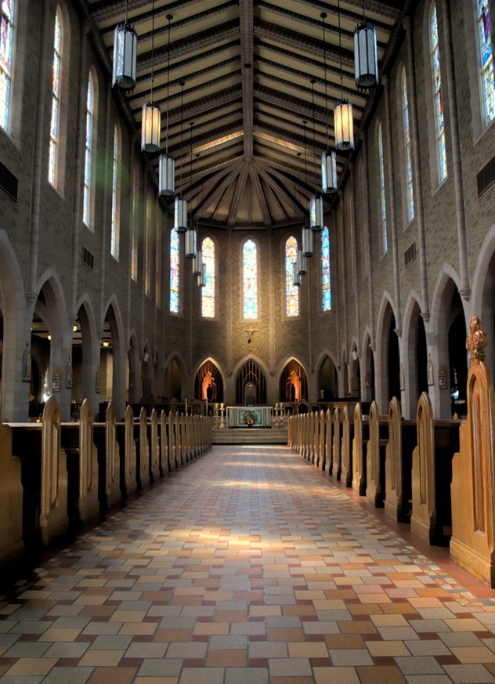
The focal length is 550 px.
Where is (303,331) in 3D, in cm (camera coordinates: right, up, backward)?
(275, 54, -2700)

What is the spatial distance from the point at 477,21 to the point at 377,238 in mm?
7974

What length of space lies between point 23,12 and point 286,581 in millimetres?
11126

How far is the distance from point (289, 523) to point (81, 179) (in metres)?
10.9

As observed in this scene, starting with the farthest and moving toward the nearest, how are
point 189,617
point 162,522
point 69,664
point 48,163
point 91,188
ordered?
point 91,188, point 48,163, point 162,522, point 189,617, point 69,664

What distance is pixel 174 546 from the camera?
4.02 meters

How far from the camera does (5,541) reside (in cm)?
328

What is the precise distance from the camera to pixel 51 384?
1202 cm

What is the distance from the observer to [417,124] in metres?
13.1

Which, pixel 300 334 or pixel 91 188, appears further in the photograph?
pixel 300 334

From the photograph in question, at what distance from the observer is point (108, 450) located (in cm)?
575

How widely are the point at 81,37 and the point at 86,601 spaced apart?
539 inches

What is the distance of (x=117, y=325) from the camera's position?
682 inches

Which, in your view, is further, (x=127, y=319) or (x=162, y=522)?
(x=127, y=319)

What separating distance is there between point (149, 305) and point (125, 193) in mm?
5259

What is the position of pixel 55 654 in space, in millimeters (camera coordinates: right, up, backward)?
(-779, -1266, -2230)

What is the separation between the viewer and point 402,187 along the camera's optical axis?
1468 cm

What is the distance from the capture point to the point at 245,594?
2949 mm

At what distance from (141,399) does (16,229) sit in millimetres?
11189

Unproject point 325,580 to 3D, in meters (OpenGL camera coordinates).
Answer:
(0.45, -1.38, -3.19)

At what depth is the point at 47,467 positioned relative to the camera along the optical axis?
4.02m

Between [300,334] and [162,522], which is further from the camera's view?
[300,334]

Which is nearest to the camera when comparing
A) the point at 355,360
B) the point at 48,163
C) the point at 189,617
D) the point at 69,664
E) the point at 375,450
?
the point at 69,664
